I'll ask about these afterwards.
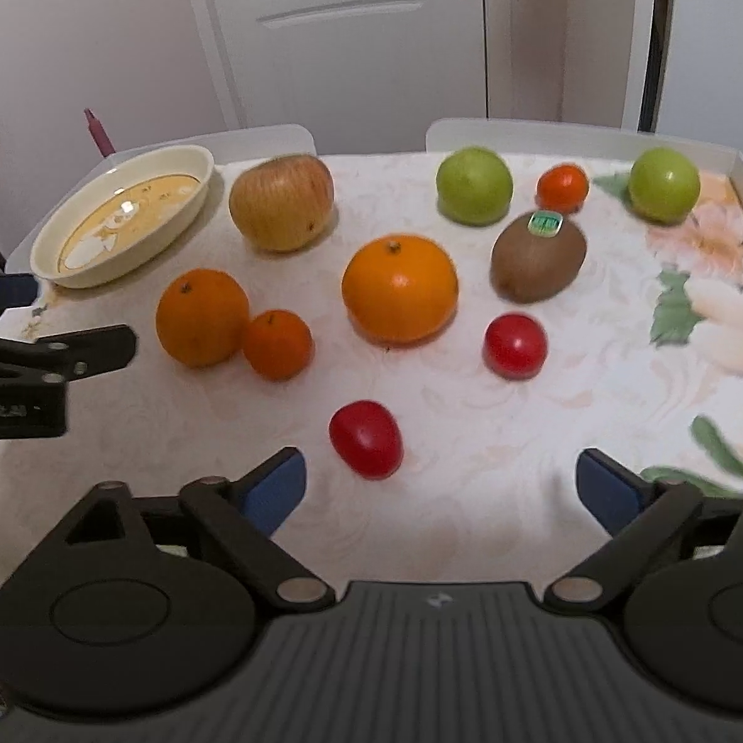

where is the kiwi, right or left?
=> right
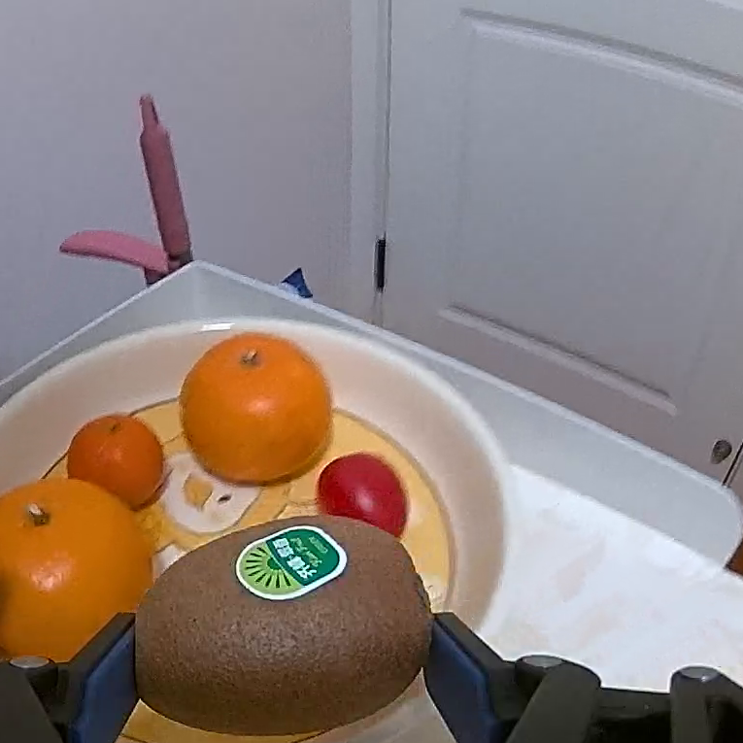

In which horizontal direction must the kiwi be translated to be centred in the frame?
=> right
